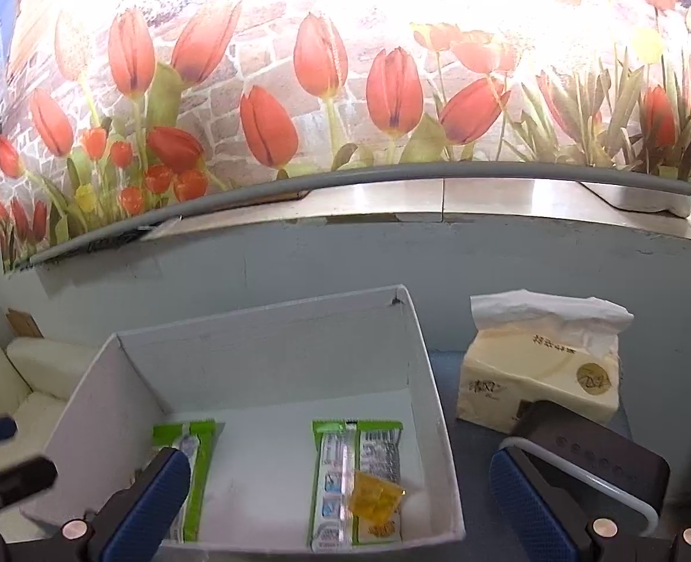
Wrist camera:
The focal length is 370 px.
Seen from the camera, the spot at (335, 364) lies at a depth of 33 cm.
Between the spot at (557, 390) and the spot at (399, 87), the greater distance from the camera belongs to the spot at (399, 87).
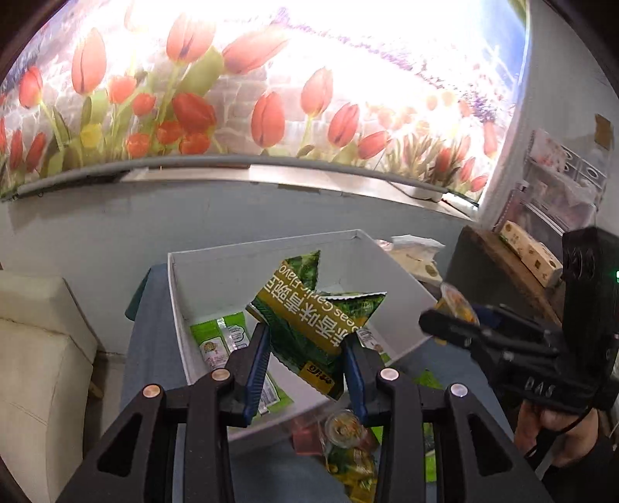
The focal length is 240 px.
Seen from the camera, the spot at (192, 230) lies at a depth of 46 cm.
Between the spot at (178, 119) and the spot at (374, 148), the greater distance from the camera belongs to the spot at (374, 148).
